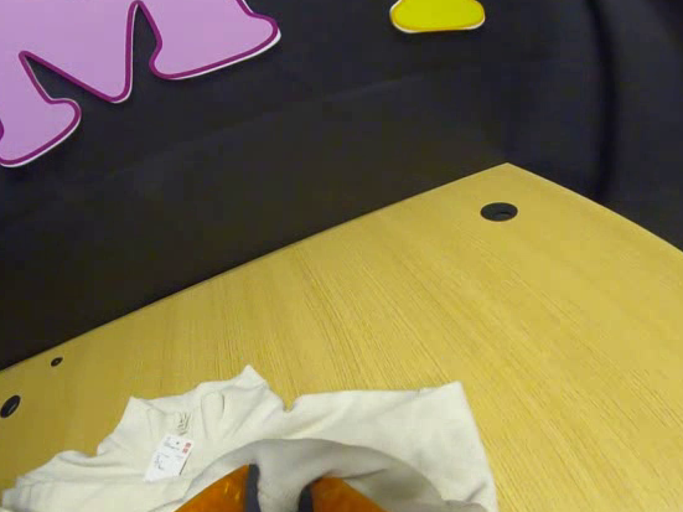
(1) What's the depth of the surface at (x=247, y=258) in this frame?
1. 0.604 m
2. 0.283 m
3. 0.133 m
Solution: 1. 0.604 m
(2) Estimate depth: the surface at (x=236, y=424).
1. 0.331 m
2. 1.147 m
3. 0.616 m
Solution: 1. 0.331 m
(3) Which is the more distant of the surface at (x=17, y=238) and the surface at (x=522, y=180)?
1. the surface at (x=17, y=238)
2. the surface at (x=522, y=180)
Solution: 2. the surface at (x=522, y=180)
